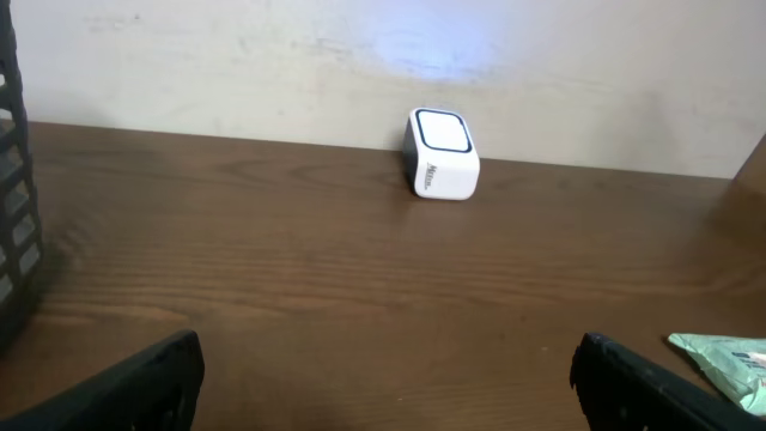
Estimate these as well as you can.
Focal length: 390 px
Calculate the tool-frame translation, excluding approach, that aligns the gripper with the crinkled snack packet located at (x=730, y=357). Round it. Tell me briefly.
It's 0.30 meters to the right and 0.18 meters down.
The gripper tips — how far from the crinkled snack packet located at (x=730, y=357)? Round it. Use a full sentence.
Measured at the fingertips, my distance to the crinkled snack packet located at (x=730, y=357) is 0.39 meters.
